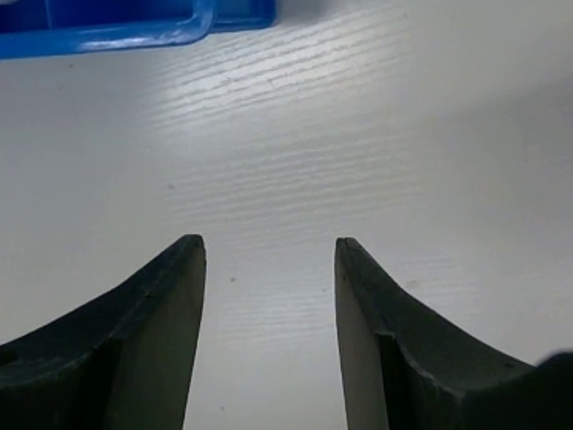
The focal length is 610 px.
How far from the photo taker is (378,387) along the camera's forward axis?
7.9 centimetres

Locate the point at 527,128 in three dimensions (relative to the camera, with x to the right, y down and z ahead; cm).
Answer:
(10.9, -3.9, 27.0)

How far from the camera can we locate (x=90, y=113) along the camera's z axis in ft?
1.121

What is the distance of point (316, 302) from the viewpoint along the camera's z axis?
0.333 m

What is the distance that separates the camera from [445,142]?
284mm

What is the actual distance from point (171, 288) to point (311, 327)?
0.765 feet

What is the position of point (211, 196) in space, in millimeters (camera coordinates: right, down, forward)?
(-41, -10, 333)

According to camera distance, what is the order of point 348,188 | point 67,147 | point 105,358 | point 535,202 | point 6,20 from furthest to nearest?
point 67,147 > point 6,20 > point 348,188 > point 535,202 > point 105,358

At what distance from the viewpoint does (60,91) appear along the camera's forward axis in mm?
343

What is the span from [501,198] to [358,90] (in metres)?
0.085

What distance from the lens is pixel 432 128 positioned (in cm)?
28.3

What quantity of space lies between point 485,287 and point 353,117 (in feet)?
0.347

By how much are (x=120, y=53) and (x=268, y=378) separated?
202 mm

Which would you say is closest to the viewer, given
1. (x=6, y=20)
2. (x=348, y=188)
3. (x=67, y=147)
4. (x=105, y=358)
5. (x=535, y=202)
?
(x=105, y=358)

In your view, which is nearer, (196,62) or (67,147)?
(196,62)

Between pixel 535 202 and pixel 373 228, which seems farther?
pixel 373 228

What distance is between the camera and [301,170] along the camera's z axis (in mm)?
311

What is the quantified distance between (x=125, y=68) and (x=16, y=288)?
0.569ft

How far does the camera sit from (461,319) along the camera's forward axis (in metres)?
0.309

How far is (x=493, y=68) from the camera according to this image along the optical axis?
0.266m

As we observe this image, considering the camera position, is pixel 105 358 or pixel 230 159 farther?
pixel 230 159

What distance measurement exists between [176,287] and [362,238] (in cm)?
20.3

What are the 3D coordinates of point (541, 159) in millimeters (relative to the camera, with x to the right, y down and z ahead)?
(116, -25, 272)
